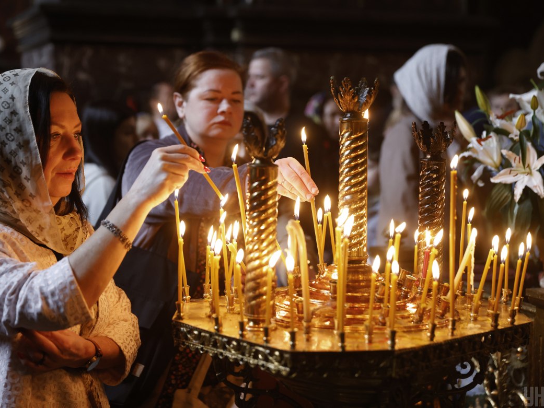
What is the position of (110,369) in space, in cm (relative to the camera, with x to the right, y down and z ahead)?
(-40, 41, 172)

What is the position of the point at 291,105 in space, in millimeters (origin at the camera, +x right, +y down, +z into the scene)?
(131, -668, 4682)

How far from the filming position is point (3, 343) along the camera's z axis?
149cm

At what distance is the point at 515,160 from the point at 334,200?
39.0 inches

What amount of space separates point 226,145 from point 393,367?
5.22 ft

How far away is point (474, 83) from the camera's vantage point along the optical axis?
16.8 feet

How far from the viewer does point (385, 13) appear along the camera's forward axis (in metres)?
4.87

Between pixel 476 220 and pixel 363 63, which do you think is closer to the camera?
pixel 476 220

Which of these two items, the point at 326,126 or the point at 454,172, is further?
the point at 326,126

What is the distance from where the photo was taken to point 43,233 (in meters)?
1.54

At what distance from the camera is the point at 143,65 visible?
4.79 meters

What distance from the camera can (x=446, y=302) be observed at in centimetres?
152

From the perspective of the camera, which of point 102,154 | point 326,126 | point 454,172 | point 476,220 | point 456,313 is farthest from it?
point 326,126

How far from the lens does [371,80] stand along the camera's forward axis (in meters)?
5.03

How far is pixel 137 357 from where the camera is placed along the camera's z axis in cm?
219

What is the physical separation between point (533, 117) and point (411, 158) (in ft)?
2.88

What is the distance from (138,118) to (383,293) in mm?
3263

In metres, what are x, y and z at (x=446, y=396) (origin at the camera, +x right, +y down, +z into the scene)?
(0.40, 0.45, 1.61)

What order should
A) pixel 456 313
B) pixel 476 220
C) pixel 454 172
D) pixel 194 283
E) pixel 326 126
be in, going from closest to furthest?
pixel 454 172
pixel 456 313
pixel 194 283
pixel 476 220
pixel 326 126

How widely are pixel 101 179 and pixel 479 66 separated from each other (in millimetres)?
3065

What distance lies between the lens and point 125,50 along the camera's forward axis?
4.73 meters

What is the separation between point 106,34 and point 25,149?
3.35 m

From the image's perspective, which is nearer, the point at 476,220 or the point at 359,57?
the point at 476,220
